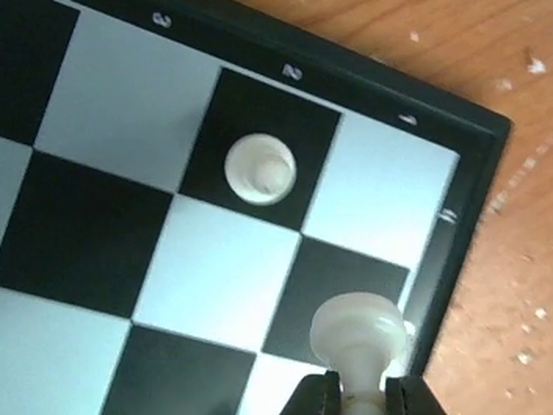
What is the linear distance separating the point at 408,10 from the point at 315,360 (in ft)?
0.320

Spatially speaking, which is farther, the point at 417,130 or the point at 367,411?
the point at 417,130

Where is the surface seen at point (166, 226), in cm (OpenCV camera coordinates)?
(-2.5, 0.4, 14.6)

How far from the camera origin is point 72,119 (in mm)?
140

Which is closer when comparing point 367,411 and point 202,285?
point 367,411

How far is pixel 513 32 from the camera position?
17.1 centimetres

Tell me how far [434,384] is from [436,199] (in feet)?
0.205

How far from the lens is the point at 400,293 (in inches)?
6.26

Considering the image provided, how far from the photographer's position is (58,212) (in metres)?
0.142

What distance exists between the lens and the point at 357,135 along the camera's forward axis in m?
0.151

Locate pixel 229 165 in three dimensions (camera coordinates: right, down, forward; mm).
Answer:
(-10, -10, 143)

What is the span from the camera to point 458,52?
16.9 centimetres

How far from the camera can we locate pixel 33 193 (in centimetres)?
14.1

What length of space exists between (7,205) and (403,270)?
94mm

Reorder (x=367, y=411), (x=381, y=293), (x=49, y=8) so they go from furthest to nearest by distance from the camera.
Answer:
1. (x=381, y=293)
2. (x=49, y=8)
3. (x=367, y=411)

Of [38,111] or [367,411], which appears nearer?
[367,411]

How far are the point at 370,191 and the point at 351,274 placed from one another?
2.2cm

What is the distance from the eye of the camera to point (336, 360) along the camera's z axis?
0.098 m

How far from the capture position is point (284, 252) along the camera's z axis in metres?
0.152

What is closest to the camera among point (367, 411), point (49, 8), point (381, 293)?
point (367, 411)

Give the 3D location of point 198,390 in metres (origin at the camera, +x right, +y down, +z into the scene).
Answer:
(-0.019, 0.044, 0.153)

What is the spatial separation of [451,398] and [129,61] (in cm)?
13.4

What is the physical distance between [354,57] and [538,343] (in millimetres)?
111
